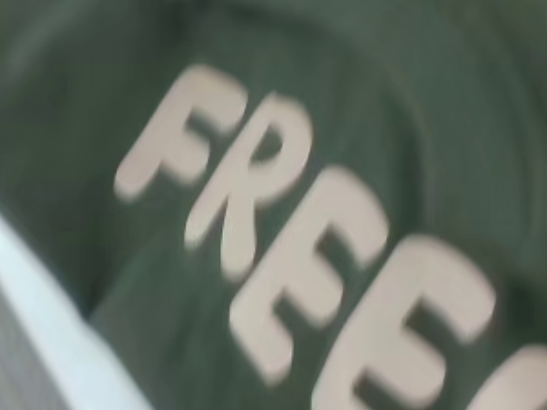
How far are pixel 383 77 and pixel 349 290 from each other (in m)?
0.06

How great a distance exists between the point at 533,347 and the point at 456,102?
7.1cm

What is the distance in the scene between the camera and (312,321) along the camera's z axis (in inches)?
11.82

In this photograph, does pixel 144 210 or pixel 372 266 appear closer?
pixel 372 266

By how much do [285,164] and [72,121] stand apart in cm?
11.4

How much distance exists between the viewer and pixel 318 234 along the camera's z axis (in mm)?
310

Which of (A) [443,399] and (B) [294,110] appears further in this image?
(B) [294,110]

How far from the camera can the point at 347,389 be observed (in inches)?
11.18

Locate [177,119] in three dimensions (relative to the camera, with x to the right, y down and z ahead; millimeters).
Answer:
(-33, -29, 376)

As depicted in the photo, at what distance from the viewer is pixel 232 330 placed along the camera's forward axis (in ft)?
1.05

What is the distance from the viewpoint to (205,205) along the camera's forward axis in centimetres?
34.8

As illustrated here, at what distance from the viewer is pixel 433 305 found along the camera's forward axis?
0.28 meters

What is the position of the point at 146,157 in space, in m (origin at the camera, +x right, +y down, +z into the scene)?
(-0.044, -0.017, 0.381)

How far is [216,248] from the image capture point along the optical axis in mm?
337

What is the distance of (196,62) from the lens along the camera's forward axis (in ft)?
1.25

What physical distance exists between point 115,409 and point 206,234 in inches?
2.47

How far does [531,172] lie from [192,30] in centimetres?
15.7

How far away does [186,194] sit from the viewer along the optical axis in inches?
14.10

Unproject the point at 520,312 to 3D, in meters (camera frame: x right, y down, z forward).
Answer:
(0.057, 0.025, 0.259)

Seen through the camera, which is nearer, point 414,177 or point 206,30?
point 414,177

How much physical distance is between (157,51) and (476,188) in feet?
0.52
